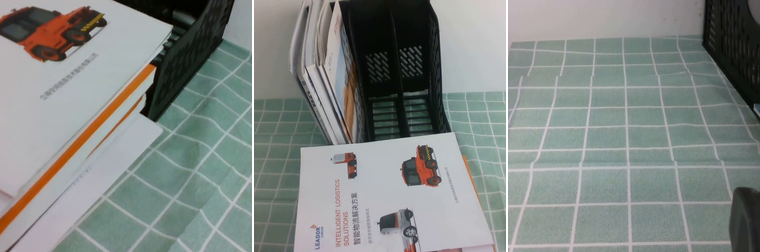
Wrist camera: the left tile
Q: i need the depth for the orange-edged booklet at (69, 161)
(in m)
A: 0.251 meters
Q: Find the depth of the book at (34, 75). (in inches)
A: 11.2 inches
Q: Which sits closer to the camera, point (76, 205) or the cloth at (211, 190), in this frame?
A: Point (76, 205)
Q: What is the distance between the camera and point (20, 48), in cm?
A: 30.2 centimeters
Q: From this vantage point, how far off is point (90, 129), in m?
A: 0.267 meters
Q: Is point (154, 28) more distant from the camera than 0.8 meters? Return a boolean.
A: False
